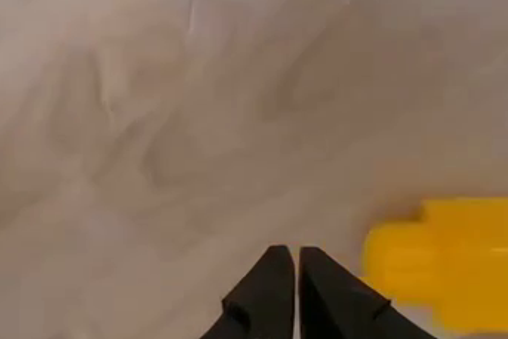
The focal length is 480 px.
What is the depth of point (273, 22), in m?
0.150
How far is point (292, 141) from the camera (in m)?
0.168
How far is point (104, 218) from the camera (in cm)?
18.8
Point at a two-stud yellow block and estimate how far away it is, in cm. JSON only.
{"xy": [489, 261], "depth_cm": 13.8}
